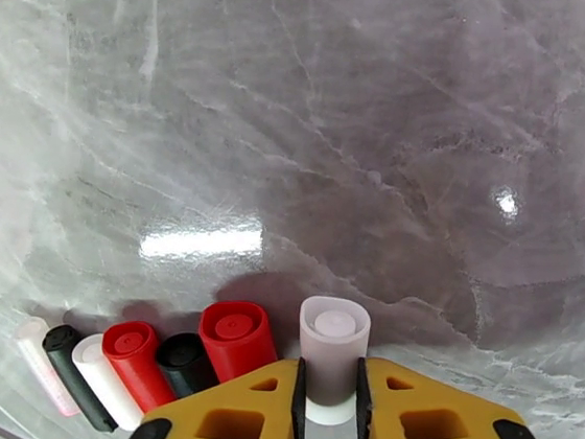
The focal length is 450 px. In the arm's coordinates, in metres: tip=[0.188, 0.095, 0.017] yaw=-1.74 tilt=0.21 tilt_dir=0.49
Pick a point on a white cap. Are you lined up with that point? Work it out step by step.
White cap: pixel (333, 332)
Where the gripper would land: (340, 376)
Offset right in the picture ≈ -0.001 m
Offset up in the picture ≈ 0.014 m
Picture right, in the arm's axes = (cos(yaw), sin(yaw)) = (cos(-1.74), sin(-1.74)) = (-0.168, -0.986)
Picture up, in the arm's axes = (-sin(yaw), cos(yaw)) = (0.986, -0.168)
Move = offset right × picture right + offset up × picture up = -0.001 × (-0.168, -0.986) + 0.014 × (0.986, -0.168) = (0.014, -0.001) m
Target = tip + move = (0.188, 0.095) + (0.014, -0.001) = (0.202, 0.094) m
Distance to move = √(0.014² + (-0.001)²) = 0.014 m
Lined up (within 0.02 m)? 0.014 < 0.02, so yes
